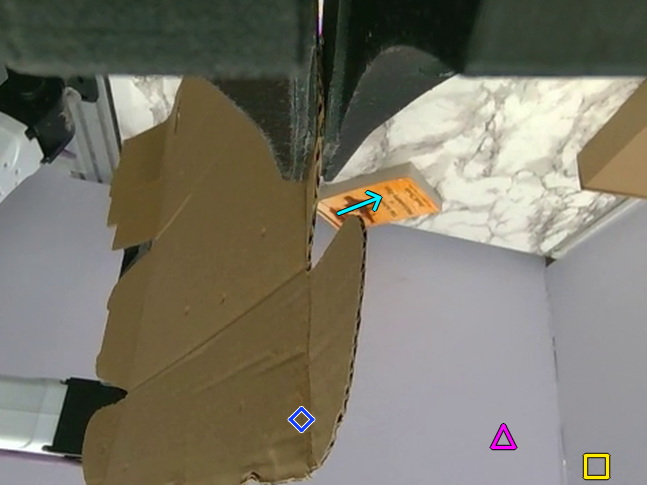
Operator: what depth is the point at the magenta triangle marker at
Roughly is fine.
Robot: 0.82 m
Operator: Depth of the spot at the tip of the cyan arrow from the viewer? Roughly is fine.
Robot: 0.78 m
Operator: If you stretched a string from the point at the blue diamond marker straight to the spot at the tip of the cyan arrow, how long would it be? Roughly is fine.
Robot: 0.67 m
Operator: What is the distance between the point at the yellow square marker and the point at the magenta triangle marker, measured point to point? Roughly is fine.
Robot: 0.12 m
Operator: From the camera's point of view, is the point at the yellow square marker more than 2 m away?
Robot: no
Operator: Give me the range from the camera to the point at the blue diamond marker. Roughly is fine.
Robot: 0.12 m
